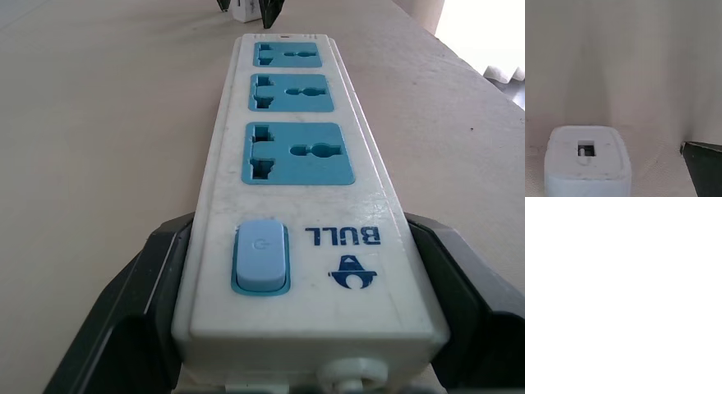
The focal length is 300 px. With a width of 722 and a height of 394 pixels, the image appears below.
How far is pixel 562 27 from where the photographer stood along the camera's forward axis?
0.094 metres

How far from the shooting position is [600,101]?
0.101 metres

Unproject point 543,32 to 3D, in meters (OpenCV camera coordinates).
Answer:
(-0.026, -0.021, 0.093)

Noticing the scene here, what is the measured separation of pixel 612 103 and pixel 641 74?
0.53 inches

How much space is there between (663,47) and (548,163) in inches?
2.12

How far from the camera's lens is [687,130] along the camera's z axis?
0.108 meters

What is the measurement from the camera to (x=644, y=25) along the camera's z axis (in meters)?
0.099

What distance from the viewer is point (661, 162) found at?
0.356ft

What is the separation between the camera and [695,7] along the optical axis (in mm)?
101

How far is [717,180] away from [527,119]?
0.062m

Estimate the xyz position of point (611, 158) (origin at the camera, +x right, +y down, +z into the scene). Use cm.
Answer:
(-0.3, 1.6, 8.0)

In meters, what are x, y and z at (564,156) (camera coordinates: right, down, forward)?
(-0.016, 0.016, 0.078)

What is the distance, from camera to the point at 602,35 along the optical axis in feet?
0.318

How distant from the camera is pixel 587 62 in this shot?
9.8 cm

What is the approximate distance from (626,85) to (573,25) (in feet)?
0.087

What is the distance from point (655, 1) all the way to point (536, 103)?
5.1cm

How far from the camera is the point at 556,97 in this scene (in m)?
0.098

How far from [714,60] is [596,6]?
1.69 inches
